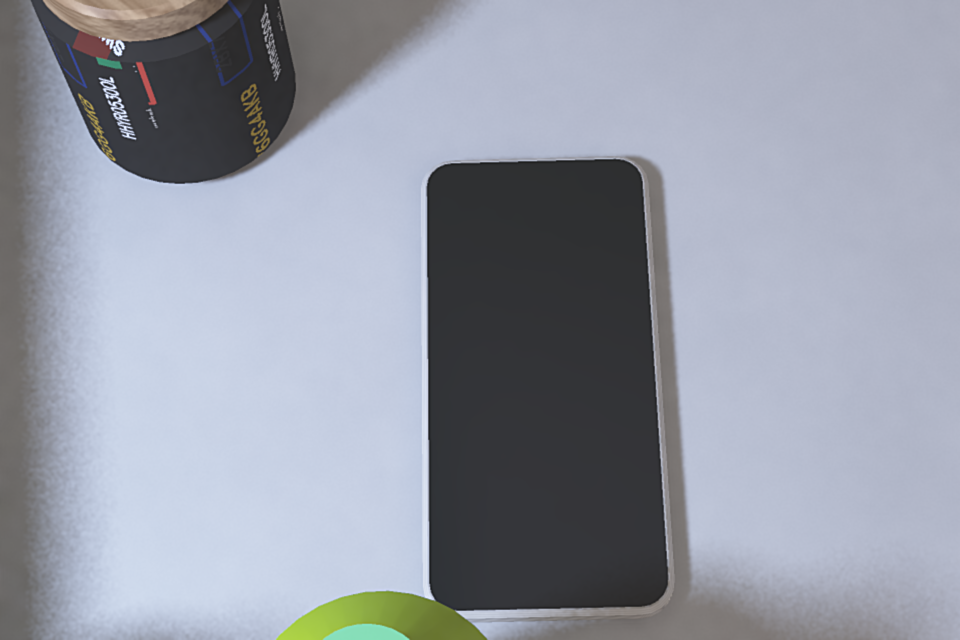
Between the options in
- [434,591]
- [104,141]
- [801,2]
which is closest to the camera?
[434,591]

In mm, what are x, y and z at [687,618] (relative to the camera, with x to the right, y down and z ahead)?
(63, 91, 527)

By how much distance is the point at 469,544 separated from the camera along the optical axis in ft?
1.737

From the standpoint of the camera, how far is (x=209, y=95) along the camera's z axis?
542 millimetres

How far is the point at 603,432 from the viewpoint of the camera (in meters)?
0.544

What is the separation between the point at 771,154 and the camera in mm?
593

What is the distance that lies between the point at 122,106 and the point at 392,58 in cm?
11.0

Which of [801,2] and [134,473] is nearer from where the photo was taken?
[134,473]

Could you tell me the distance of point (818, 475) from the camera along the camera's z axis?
1.788ft

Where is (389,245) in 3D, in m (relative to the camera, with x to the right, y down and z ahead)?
(-0.031, -0.025, 0.582)

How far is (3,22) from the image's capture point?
24.48 inches

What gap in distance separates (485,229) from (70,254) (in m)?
0.141

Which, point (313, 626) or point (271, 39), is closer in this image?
point (313, 626)

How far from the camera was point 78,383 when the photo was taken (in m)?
0.563

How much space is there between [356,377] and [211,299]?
2.24 inches

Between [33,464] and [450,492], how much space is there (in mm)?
135

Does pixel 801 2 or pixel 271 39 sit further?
pixel 801 2

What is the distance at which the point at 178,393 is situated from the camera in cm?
56.1

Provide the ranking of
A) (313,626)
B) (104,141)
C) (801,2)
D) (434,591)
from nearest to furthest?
(313,626), (434,591), (104,141), (801,2)

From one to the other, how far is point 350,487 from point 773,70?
0.691 feet

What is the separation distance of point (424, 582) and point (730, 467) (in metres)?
0.104

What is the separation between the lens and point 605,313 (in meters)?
0.560

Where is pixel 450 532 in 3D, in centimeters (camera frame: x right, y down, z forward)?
(-0.9, 6.5, 53.1)
